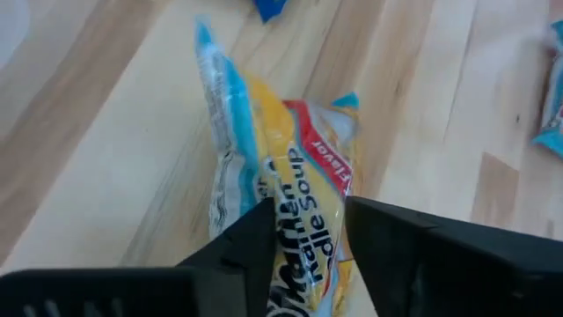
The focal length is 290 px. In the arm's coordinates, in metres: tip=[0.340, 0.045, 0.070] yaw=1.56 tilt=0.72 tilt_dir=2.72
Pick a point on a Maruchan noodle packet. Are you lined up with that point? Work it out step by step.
Maruchan noodle packet: at (281, 151)
Going straight down, the gripper lands at: (310, 211)
Offset right in the picture ≈ -0.014 m
Offset up in the picture ≈ 0.021 m
Picture right, in the arm's axes = (cos(yaw), sin(yaw)) = (cos(1.56), sin(1.56)) = (0.011, 1.000)
Picture up, in the arm's axes = (-sin(yaw), cos(yaw)) = (-1.000, 0.011)
Move = offset right * picture right + offset up * picture up = -0.014 * (0.011, 1.000) + 0.021 * (-1.000, 0.011) = (-0.021, -0.014) m
Target = tip + move = (0.340, 0.045) + (-0.021, -0.014) = (0.319, 0.031) m
Distance to move = sqrt((-0.021)^2 + (-0.014)^2) = 0.025 m
Lined up (within 0.02 m)? 0.025 >= 0.02, so no
